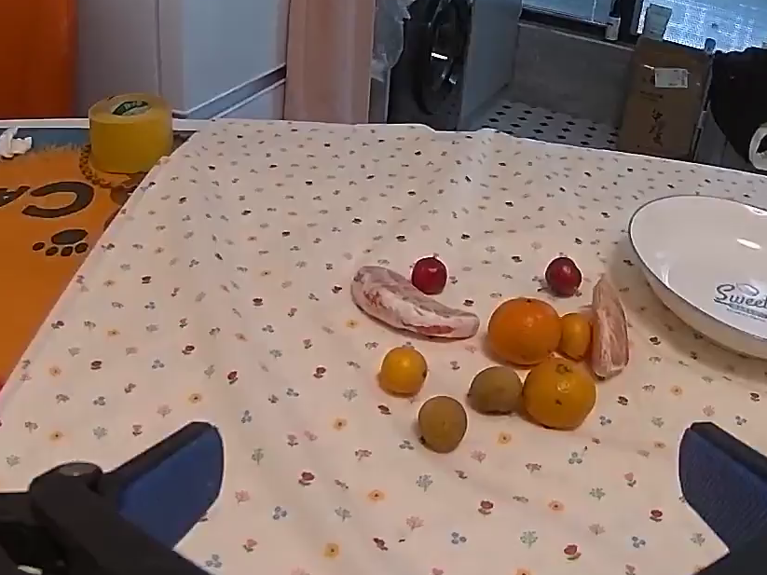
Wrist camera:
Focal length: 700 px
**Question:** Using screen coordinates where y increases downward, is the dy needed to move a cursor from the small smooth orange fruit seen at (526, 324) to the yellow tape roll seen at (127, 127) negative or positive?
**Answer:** negative

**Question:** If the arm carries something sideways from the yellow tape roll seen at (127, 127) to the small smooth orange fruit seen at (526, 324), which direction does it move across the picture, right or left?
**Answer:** right

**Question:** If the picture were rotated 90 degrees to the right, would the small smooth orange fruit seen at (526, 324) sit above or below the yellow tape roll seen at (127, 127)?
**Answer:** below

